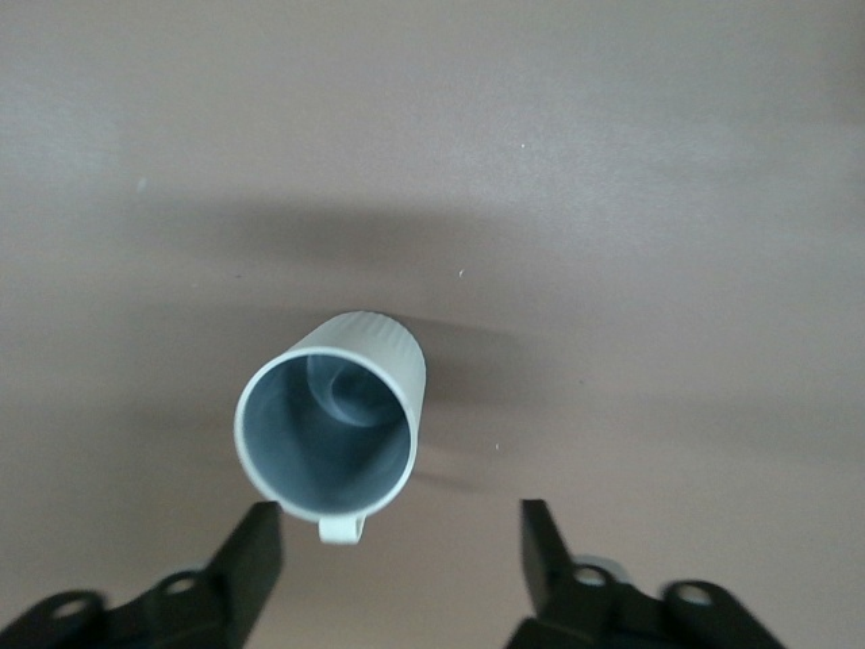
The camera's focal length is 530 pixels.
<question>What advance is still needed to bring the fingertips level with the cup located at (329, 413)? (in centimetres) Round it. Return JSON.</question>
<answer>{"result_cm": 15}</answer>
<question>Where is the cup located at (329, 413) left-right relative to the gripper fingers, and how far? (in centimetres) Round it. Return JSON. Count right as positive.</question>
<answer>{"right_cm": -5}</answer>
